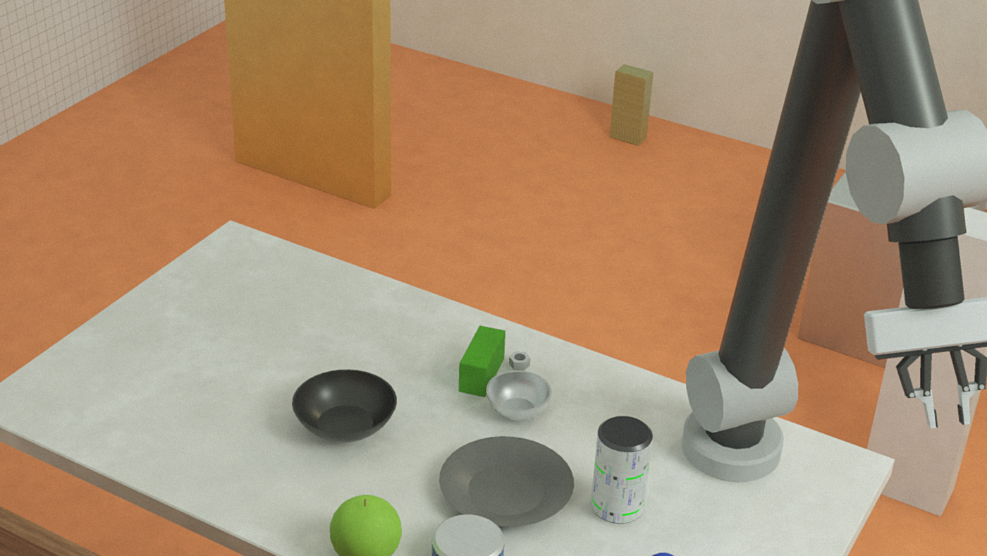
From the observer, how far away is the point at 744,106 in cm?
438.9

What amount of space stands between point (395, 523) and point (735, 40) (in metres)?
2.86

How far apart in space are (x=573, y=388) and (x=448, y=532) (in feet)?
1.20

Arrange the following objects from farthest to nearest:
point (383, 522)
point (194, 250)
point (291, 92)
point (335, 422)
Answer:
point (291, 92)
point (194, 250)
point (335, 422)
point (383, 522)

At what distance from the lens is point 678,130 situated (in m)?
4.49

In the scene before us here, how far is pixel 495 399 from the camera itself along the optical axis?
2005mm

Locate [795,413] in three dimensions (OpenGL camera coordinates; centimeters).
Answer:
(68.2, -30.6, -338.3)

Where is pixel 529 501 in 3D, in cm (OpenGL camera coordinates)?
(4.4, -27.6, -185.3)

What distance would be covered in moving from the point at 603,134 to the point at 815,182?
9.318 ft

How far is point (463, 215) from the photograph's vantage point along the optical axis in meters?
4.04

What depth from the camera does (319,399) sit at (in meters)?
1.99

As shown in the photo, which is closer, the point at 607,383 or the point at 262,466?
the point at 262,466

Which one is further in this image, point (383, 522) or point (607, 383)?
point (607, 383)

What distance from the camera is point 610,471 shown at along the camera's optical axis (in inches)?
70.29

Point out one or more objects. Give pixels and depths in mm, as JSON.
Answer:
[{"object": "plate", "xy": [507, 480], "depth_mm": 1883}, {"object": "nut", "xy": [519, 360], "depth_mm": 2076}]

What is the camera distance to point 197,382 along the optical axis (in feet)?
6.67

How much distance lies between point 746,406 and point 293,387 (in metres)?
0.61

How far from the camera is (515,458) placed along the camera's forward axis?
191.3 cm
